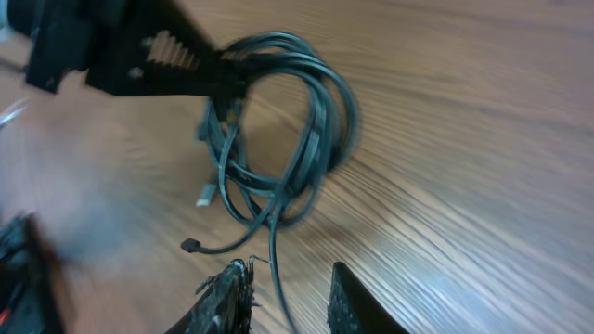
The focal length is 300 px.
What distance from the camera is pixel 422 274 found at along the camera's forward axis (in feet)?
0.781

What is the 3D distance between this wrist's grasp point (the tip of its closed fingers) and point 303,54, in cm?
14.0

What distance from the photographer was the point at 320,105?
0.580 ft

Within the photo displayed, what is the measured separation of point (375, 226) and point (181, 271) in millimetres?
214

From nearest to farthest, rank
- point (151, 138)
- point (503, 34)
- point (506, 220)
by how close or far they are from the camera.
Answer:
point (506, 220) → point (503, 34) → point (151, 138)

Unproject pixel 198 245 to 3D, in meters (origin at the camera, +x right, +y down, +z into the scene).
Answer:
(-0.108, 0.089, 0.336)

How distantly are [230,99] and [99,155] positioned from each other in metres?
0.403

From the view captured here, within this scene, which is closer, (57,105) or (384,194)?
(384,194)

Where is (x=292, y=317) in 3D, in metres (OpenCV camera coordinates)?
(-0.001, 0.132, 0.261)

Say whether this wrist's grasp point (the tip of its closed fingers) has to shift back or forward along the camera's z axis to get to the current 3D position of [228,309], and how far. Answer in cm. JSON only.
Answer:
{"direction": "back", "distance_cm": 3.0}

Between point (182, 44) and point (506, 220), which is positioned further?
point (506, 220)

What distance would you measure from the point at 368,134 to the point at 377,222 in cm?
9.7

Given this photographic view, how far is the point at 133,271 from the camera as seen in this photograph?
354 mm

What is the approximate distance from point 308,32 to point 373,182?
0.262m

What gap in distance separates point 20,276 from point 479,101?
57.0 cm

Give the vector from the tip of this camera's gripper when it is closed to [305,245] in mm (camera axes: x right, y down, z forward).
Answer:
(11, 41, 192)

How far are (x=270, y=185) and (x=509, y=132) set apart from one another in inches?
8.67

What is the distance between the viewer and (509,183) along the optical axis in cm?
24.4

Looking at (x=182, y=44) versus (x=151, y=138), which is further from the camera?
(x=151, y=138)

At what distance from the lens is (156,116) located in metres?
0.489

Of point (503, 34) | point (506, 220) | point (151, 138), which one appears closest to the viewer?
point (506, 220)

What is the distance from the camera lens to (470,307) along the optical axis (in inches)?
8.51

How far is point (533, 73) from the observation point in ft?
0.915

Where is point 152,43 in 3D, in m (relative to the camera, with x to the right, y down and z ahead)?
(-0.081, -0.070, 0.171)

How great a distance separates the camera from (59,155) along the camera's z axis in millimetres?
556

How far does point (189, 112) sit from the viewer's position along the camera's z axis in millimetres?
459

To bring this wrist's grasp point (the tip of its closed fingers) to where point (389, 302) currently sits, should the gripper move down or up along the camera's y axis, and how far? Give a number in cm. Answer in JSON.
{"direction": "down", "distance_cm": 7.4}
